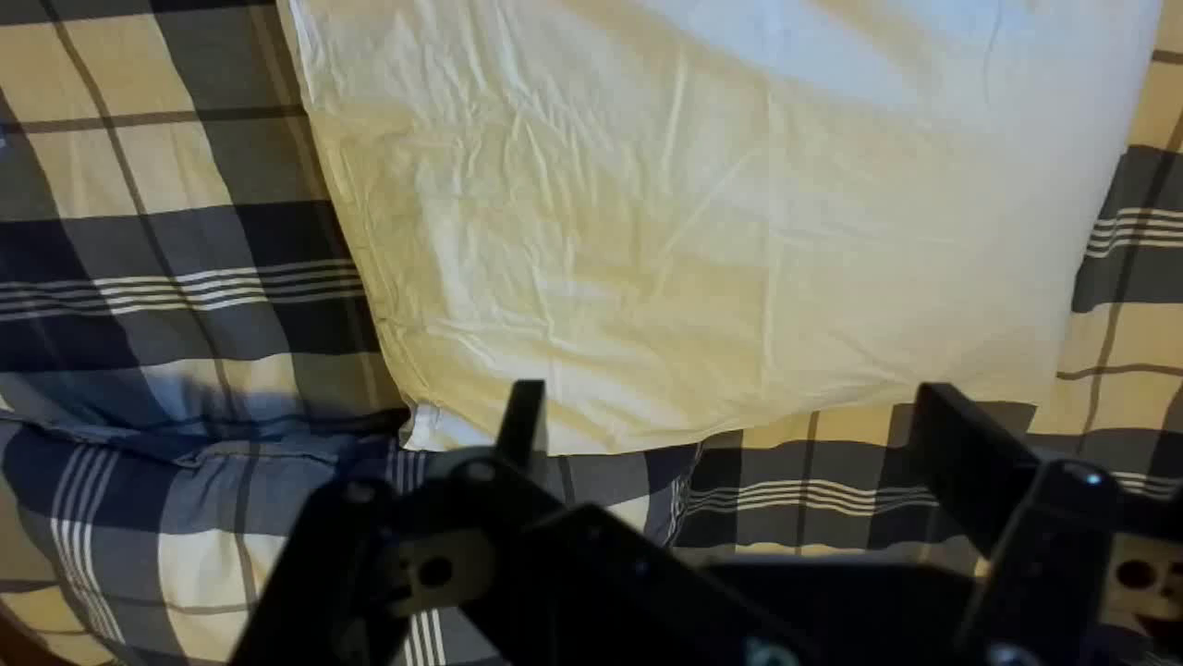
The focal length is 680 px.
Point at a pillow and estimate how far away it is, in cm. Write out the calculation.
Pixel: (721, 211)
Opposite edges: (343, 226), (1091, 226)
Apparent size = 1091 - 343 = 748 px
Real size ≈ 61.4 cm
Distance = focal length * real size / apparent size = 680 * 61.4 / 748 = 55.8 cm
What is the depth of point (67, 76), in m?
0.57
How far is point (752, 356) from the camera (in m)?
0.58
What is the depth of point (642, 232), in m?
0.53
